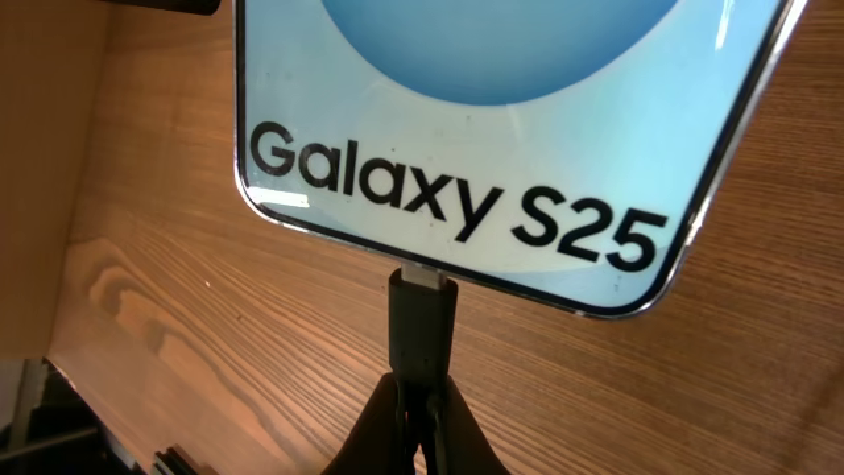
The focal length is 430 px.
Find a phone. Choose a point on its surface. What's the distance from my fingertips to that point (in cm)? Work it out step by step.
Where the fingertips would meet: pixel (416, 393), depth ≈ 9.5 cm
Phone: pixel (488, 137), depth ≈ 5.9 cm
Ahead = object depth - fingertip depth = 5.9 - 9.5 = -3.6 cm
Right of the fingertips ≈ 1.0 cm
Down from the fingertips ≈ -4.8 cm
Straight-line distance = √(ahead² + right² + down²) = √((-3.6)² + 1.0² + (-4.8)²) = 6.1 cm
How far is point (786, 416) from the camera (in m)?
0.210
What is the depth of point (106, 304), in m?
0.603
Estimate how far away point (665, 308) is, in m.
0.240
